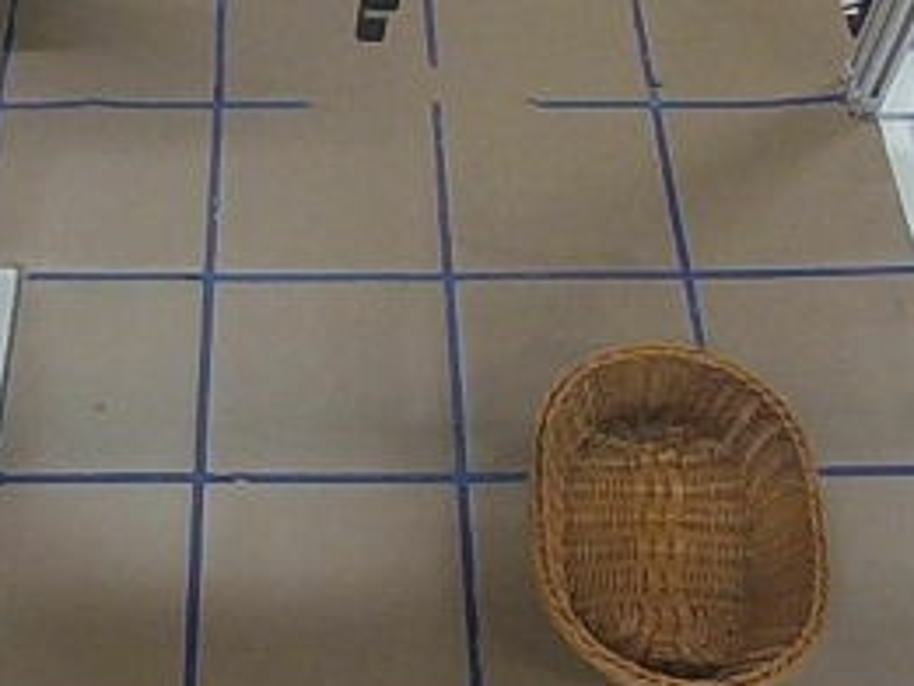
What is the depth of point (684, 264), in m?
1.305
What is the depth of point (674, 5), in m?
1.502
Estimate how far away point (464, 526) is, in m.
1.157
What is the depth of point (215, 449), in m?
1.200
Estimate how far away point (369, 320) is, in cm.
127.4
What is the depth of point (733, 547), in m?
1.125
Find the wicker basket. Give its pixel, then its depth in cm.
(681, 516), 113.9 cm
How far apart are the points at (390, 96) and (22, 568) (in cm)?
68.3
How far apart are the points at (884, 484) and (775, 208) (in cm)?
34.3
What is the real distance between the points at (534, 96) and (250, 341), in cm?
45.6
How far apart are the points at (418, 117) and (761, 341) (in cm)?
44.8
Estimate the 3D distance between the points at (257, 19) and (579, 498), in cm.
73.3
